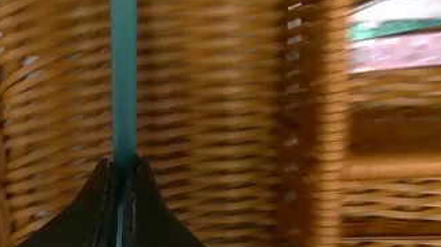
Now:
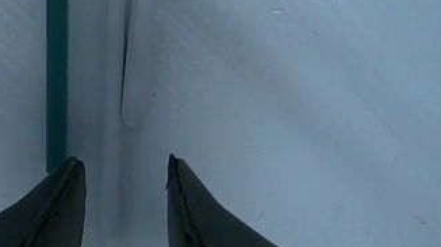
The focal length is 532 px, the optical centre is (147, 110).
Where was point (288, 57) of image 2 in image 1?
out of view
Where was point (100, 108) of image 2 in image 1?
out of view
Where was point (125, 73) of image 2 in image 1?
out of view
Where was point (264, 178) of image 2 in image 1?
out of view
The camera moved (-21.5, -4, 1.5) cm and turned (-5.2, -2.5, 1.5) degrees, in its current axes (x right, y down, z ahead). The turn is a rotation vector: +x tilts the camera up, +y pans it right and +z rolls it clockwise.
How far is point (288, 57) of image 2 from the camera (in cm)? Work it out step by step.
Match in image 1: out of view, so can't triangulate
Estimated depth ≈ 17.9 cm
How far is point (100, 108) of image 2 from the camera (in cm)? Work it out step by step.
Match in image 1: out of view, so can't triangulate
Estimated depth ≈ 18.8 cm
